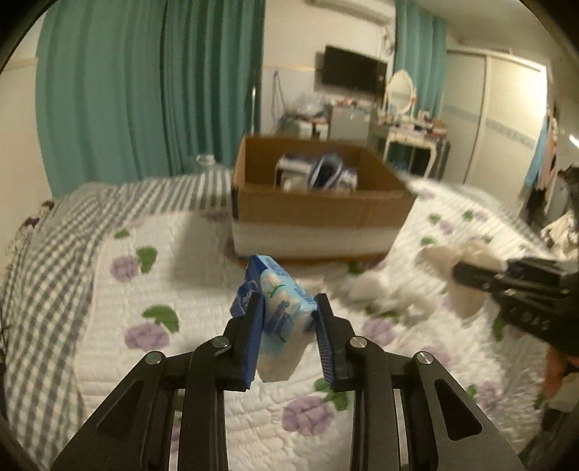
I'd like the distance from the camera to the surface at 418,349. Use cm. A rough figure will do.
19 centimetres.
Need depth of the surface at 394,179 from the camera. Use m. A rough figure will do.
0.28 metres.
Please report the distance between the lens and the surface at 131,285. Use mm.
216 millimetres.
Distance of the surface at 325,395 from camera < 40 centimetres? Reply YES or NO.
YES.
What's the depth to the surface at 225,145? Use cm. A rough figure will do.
191 centimetres.
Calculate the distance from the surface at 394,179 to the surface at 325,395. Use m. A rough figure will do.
0.28 metres.
